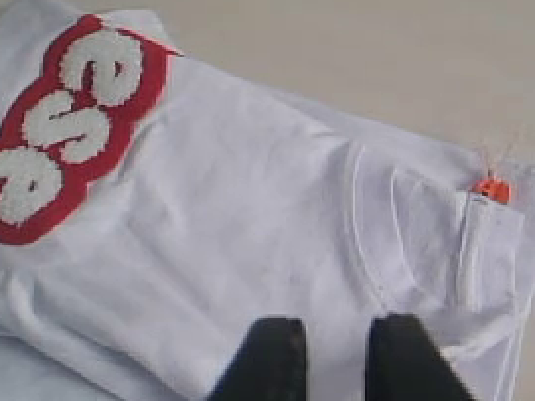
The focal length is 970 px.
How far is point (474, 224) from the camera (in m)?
0.434
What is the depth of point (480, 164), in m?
0.489
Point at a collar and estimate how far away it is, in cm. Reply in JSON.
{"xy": [425, 236], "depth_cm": 44.0}
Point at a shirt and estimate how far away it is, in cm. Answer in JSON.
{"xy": [233, 216], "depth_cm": 44.8}
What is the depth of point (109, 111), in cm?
47.7
